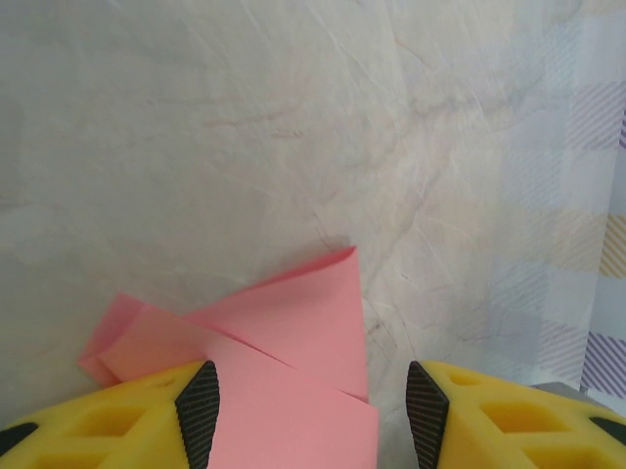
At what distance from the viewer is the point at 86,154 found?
0.071 metres

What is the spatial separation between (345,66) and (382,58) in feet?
0.064

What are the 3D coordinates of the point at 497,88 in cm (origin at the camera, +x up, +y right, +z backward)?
(7.4, 9.6, -19.2)

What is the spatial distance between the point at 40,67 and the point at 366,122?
0.089 meters

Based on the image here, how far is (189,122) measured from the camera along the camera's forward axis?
8.3 cm

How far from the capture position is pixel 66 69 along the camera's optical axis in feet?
0.218

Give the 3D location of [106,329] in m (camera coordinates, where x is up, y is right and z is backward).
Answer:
(-0.019, -0.041, -0.078)

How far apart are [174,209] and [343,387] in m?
0.091

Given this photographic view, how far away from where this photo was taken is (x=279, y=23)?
96 mm

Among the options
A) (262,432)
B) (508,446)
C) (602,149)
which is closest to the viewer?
(508,446)

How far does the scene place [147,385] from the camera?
76 millimetres

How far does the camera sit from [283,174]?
0.340ft

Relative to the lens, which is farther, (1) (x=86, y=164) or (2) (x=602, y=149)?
(2) (x=602, y=149)

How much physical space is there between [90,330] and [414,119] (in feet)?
0.409

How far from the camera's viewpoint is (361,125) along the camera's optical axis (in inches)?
4.86

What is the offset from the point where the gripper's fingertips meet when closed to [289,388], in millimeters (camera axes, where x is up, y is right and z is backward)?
(-12, -6, -24)

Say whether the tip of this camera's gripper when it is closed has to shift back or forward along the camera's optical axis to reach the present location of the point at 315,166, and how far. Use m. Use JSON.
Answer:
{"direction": "forward", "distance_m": 0.019}

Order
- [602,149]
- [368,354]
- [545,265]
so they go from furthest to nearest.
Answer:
1. [602,149]
2. [545,265]
3. [368,354]

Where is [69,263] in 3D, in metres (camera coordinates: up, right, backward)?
(-0.005, -0.044, -0.071)

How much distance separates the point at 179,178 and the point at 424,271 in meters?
0.117

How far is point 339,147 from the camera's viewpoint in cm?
11.8

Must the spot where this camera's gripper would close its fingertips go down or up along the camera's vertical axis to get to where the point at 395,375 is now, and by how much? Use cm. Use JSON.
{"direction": "down", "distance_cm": 2.4}

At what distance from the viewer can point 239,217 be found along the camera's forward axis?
0.315 ft

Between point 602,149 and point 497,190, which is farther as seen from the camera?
point 602,149

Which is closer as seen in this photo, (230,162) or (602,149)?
(230,162)

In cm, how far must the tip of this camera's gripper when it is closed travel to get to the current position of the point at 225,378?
2.4
